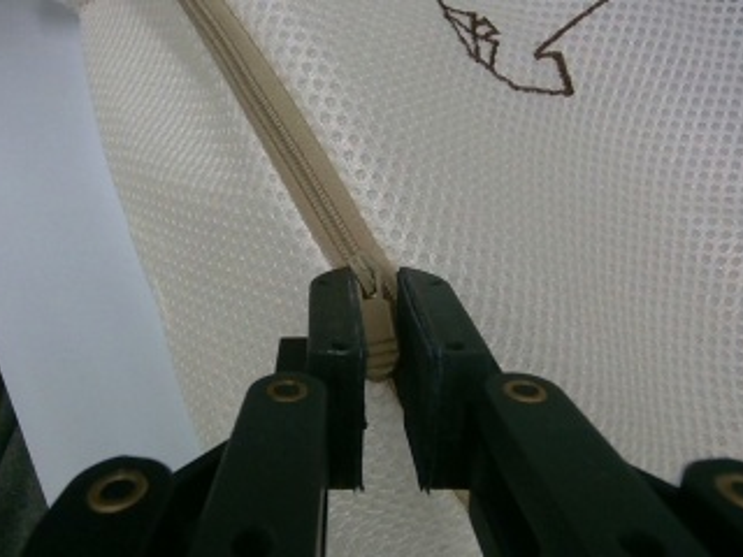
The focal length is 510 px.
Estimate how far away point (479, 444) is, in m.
0.073
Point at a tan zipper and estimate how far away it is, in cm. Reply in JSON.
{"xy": [316, 189], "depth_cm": 10.5}
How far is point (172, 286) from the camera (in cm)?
14.5
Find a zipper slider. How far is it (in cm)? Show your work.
Location: (377, 302)
Edge pixels: (367, 259), (386, 376)
Span in pixels = sqrt((386 - 367)^2 + (376 - 259)^2) = 119 px
Physical span ≈ 2.3 cm
Depth = focal length * physical span / span in pixels = 510 * 2.3 / 119 = 9.9 cm
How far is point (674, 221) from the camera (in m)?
0.143
